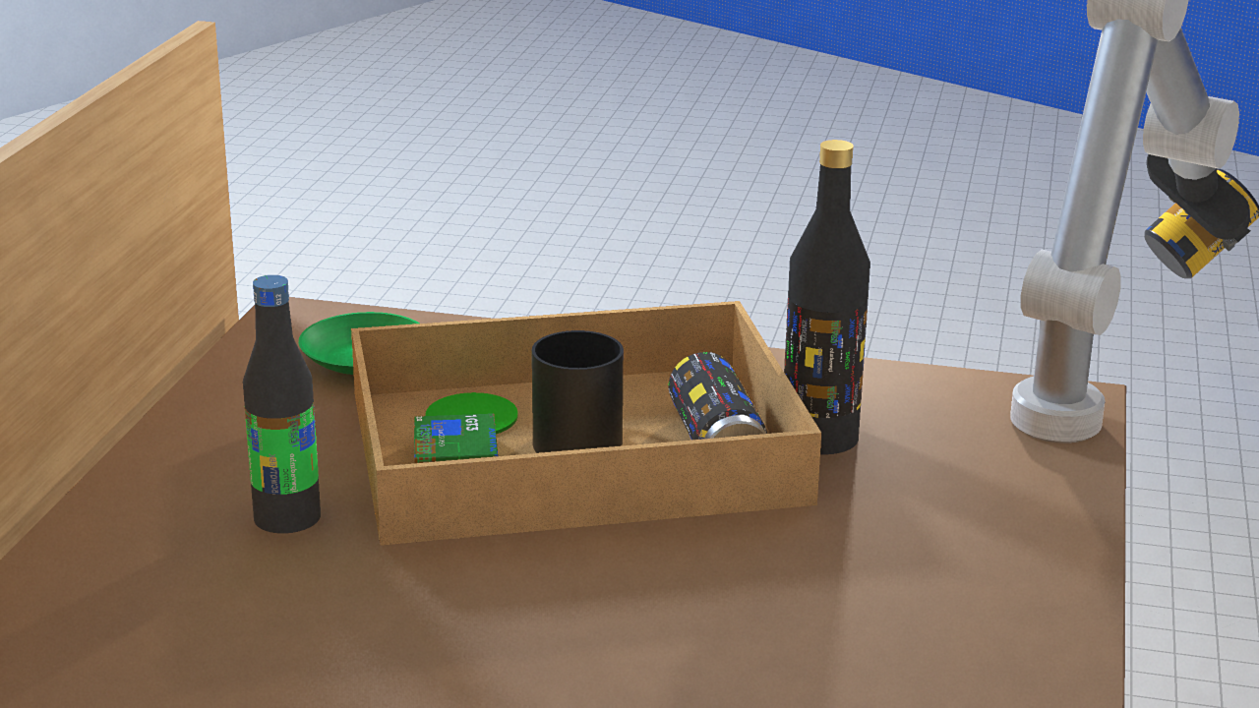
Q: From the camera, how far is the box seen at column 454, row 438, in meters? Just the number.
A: 1.87
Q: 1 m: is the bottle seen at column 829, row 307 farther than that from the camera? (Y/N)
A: Y
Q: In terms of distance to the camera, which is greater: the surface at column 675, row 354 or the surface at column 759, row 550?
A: surface at column 675, row 354
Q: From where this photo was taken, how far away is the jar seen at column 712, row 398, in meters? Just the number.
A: 1.87
